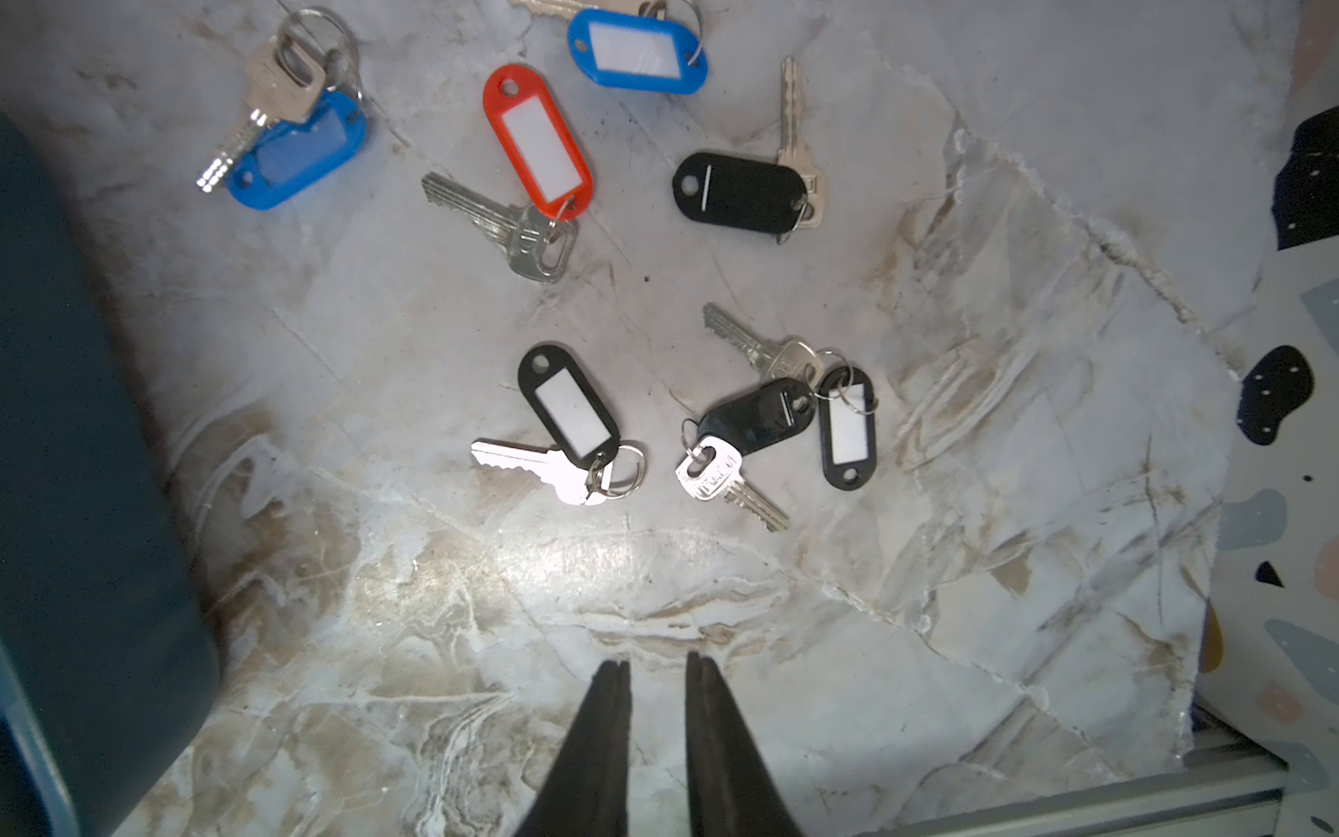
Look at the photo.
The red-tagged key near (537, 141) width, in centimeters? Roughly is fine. 2 centimeters
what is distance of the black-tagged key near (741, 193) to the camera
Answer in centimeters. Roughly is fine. 17 centimeters
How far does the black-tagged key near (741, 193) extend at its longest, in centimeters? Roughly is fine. 5 centimeters
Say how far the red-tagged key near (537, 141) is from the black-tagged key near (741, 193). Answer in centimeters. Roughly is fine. 7 centimeters
